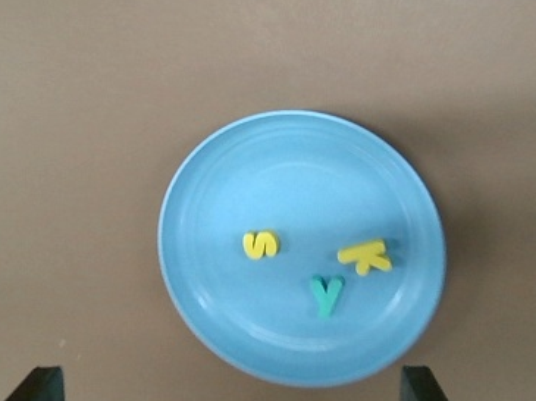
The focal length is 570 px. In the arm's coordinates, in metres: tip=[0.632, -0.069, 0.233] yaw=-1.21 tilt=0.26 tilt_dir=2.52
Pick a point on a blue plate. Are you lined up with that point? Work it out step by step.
Blue plate: at (303, 175)
Spot straight below the gripper: (331, 174)
Offset right in the image ≈ -0.020 m
Offset up in the image ≈ -0.002 m
Image right, in the arm's axes = (cos(yaw), sin(yaw)) = (cos(-1.21), sin(-1.21)) = (0.353, -0.936)
Image up, in the arm's axes = (-sin(yaw), cos(yaw)) = (0.936, 0.353)
Move = offset right · image right + offset up · image up = -0.020 · (0.353, -0.936) + (-0.002) · (0.936, 0.353) = (-0.009, 0.018) m
Goal = tip + move = (0.632, -0.069) + (-0.009, 0.018) = (0.623, -0.051) m
Length of the move = √((-0.009)² + 0.018²) = 0.02012 m
Lined up (within 0.02 m)? 0.02012 ≥ 0.02, so no
